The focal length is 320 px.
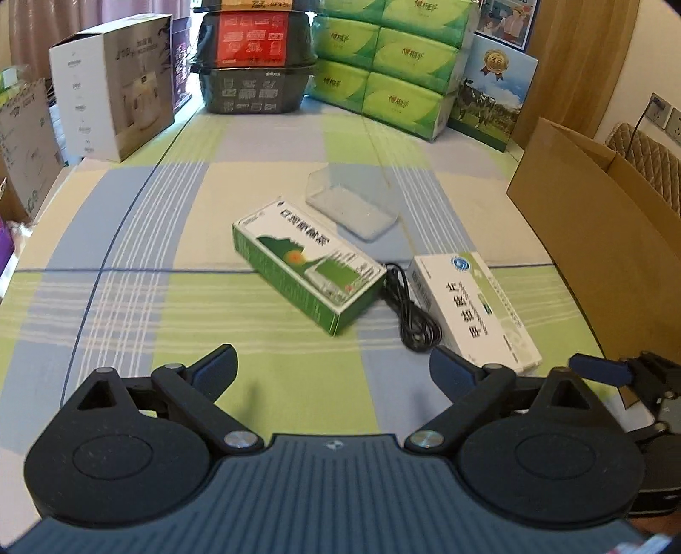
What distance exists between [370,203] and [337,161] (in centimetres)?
8.8

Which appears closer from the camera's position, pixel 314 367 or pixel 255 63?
pixel 314 367

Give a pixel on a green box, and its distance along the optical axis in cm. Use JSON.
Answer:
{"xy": [309, 279], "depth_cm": 21.5}

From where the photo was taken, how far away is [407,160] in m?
0.414

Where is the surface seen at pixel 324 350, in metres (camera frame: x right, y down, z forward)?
(-0.007, 0.054, 0.213)

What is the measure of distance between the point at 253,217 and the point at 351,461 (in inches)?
8.67

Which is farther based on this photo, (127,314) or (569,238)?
(569,238)

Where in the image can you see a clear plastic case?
(351, 203)

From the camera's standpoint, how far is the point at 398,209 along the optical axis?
33.3cm

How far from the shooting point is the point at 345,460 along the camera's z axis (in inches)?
2.15

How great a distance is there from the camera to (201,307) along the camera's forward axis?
0.221 metres

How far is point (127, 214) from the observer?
272 mm

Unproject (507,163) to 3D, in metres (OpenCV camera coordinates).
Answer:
(0.305, -0.190, 0.481)

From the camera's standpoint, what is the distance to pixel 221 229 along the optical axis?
0.277m

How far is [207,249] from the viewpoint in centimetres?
25.9

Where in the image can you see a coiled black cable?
(411, 311)

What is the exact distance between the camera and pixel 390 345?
223mm

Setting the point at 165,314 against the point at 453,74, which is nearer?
the point at 165,314

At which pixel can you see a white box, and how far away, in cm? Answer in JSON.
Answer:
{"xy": [475, 309], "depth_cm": 22.5}

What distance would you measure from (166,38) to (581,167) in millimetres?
541

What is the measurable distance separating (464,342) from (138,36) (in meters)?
0.473
